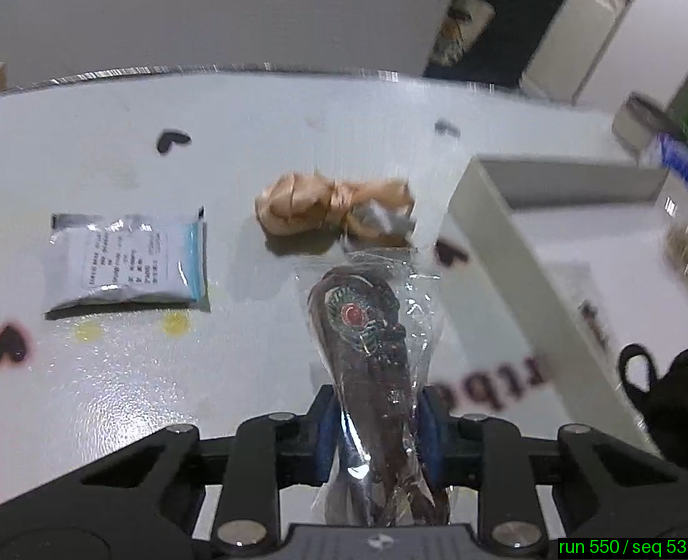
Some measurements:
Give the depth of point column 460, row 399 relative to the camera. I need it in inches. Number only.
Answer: 10.0
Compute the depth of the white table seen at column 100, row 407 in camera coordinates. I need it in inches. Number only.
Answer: 8.0
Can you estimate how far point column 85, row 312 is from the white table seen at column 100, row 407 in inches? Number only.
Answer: 2.3
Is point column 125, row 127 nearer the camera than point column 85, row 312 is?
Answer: No.
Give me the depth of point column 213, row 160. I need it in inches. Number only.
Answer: 13.0
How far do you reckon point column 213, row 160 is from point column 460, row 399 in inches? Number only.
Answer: 9.4
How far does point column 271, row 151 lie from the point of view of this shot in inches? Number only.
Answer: 13.9
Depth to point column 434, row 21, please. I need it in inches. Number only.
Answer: 41.9
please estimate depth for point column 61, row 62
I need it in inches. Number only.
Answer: 32.6
